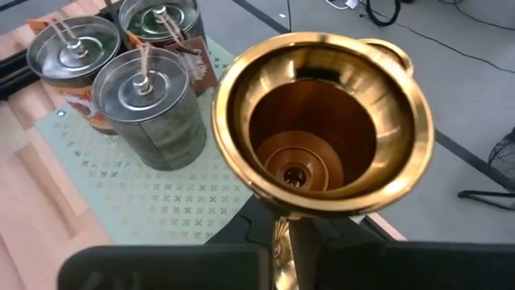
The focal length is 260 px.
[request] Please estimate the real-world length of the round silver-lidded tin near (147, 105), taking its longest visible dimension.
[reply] 4.4 in
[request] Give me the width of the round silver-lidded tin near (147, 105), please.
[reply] 2.8 in
